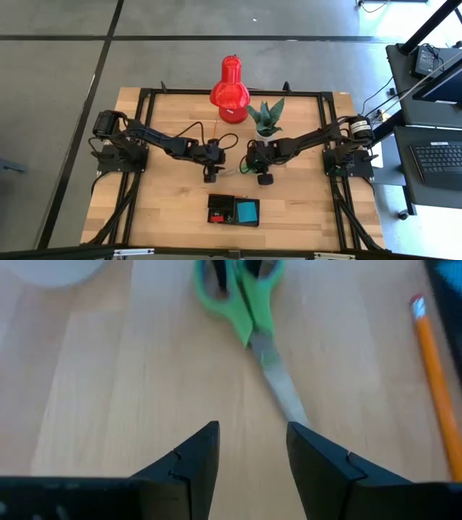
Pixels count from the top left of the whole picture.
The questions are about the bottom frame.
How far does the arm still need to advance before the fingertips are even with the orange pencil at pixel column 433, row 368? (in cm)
5.5 centimetres.
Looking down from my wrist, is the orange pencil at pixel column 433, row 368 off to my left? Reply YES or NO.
NO.
